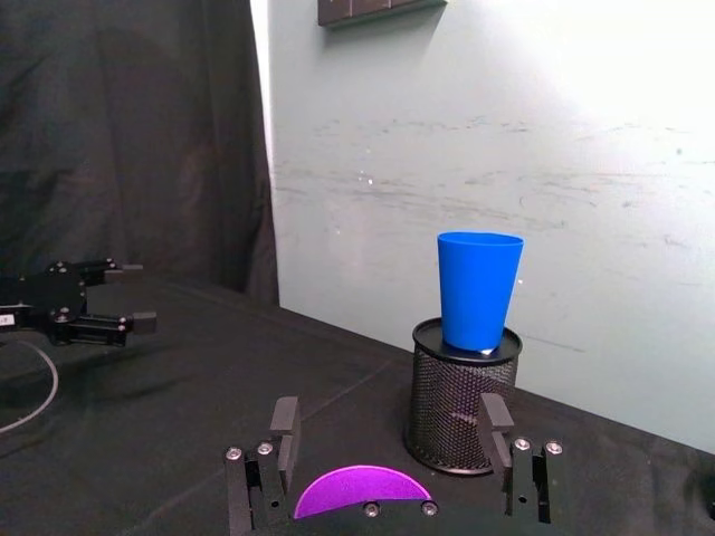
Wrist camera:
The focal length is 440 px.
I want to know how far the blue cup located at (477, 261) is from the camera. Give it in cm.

About 30.3 centimeters from the camera.

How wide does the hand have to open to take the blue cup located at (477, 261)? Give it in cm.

It's about 5.1 centimeters across.

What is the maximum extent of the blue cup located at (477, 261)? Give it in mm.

94 millimeters or so.

